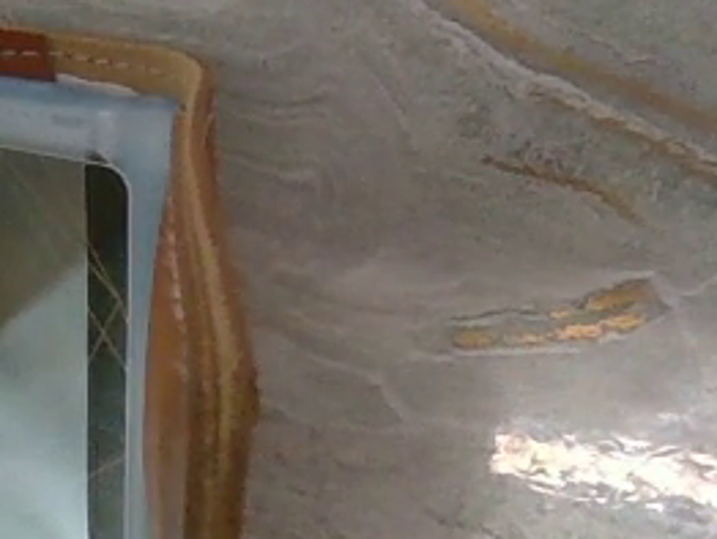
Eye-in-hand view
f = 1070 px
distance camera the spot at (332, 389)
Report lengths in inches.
5.5 inches.
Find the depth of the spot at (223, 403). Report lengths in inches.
2.7 inches.
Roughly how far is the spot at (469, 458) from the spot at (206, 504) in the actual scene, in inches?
2.9 inches.
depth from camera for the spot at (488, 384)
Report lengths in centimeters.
13.5 centimeters.
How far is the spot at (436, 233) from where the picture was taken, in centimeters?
13.0 centimeters.
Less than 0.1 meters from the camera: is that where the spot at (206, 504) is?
Yes.
